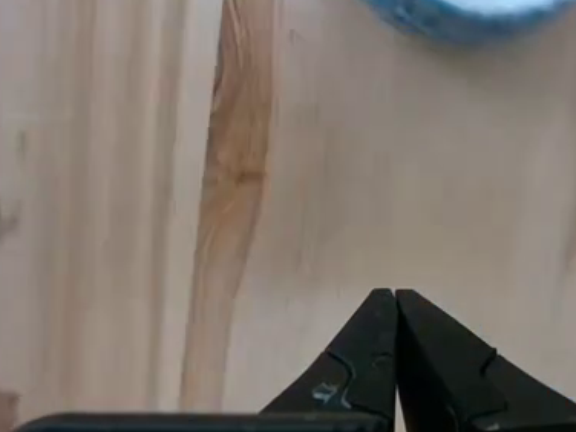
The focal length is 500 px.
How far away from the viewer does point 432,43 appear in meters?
0.129

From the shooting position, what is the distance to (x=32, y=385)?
0.139 metres

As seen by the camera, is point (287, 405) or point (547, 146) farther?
point (547, 146)

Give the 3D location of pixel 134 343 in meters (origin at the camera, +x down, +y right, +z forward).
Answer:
(0.034, -0.041, 0.137)

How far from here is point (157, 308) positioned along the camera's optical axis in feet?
0.445

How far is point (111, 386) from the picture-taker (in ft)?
0.459

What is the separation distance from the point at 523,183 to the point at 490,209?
1.2 centimetres

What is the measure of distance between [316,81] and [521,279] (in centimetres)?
8.1

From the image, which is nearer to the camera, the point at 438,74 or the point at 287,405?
the point at 287,405

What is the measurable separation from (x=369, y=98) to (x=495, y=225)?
0.165 feet

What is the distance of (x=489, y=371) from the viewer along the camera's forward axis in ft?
0.214

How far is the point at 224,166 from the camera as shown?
131mm

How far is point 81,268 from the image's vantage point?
134 mm

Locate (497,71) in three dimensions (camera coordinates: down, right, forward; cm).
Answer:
(-3.9, 5.7, 13.0)

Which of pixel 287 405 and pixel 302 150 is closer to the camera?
pixel 287 405

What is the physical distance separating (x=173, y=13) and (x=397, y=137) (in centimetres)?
6.4

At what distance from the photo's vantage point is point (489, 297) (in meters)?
0.138

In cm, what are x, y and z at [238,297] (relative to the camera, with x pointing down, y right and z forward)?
(2.2, -1.3, 13.6)

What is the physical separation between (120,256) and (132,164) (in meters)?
0.024

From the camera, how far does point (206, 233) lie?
5.24 inches
